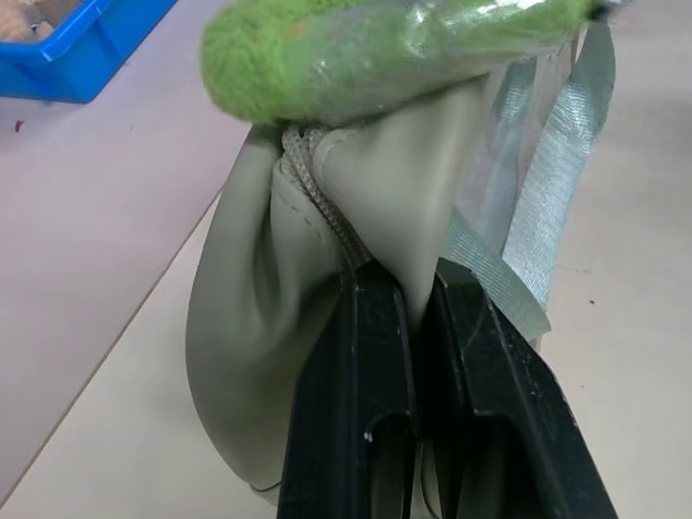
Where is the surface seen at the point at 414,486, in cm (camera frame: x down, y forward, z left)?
(3.2, 7.0, -1.0)

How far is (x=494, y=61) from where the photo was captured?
70 mm

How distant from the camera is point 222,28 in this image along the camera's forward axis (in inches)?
3.17

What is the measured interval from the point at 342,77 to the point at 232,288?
0.042 metres

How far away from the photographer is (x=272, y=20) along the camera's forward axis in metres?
0.080

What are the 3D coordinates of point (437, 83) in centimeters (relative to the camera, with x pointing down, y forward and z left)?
(-2.7, 7.6, -1.4)

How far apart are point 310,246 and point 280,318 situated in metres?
0.015

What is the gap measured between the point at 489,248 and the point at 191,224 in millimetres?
241

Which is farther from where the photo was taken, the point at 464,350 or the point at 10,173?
the point at 10,173

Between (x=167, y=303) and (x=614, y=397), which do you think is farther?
(x=167, y=303)

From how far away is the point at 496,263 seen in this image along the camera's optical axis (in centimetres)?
11.0

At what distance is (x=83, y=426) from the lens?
0.255 m

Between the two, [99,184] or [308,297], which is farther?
[99,184]

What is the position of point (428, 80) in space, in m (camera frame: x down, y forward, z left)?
(-0.027, 0.074, -0.013)

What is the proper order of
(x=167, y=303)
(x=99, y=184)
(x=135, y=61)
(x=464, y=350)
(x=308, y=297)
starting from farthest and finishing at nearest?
(x=135, y=61) > (x=99, y=184) > (x=167, y=303) > (x=308, y=297) > (x=464, y=350)

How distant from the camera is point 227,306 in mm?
91

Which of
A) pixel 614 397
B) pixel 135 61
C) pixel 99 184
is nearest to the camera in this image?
pixel 614 397

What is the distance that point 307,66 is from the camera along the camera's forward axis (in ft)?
0.254

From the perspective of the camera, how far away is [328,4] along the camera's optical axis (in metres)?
0.081

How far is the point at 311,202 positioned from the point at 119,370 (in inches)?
8.87

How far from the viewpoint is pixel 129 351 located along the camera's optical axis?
0.272 meters

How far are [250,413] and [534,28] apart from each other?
83 millimetres
